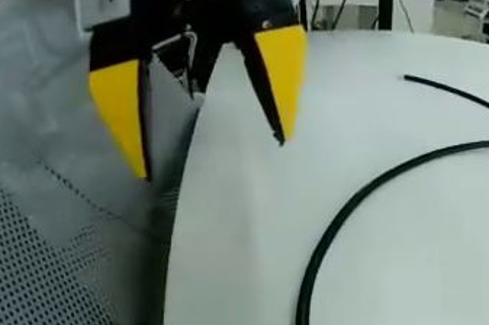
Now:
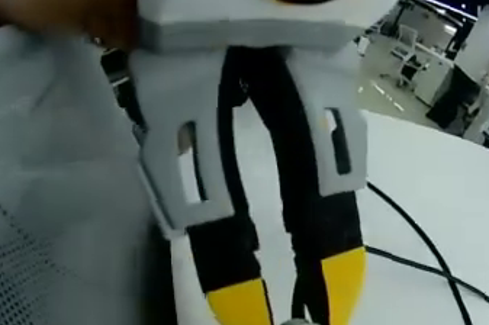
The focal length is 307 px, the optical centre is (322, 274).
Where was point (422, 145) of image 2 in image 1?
out of view
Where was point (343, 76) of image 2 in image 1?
moved
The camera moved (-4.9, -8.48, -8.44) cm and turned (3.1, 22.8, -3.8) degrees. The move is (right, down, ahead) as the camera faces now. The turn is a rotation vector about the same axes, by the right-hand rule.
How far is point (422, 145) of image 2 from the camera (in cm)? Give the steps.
Match in image 1: out of view, so can't triangulate
Estimated depth ≈ 62.4 cm
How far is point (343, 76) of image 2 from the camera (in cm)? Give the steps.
Match in image 1: it moved, so can't triangulate
Estimated depth ≈ 9.4 cm
